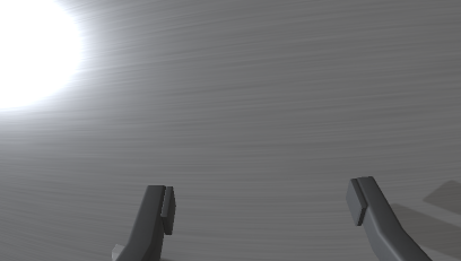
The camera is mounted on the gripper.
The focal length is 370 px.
Point column 333, row 129 is at a depth of 14.4 cm.
The range from the camera to point column 99, row 12 is 17.3 cm.
The range from the camera to point column 32, row 14 is 18.9 cm.
The straight-line distance between point column 88, row 124 and point column 402, row 28 is 15.5 cm.
The distance from the camera to point column 88, row 124 is 18.2 cm.
Point column 402, row 28 lies at roughly 13.1 cm from the camera.
Point column 126, row 92 sits 17.2 cm from the camera.
From the viewpoint of this photo, point column 11, row 214 is 21.2 cm away.
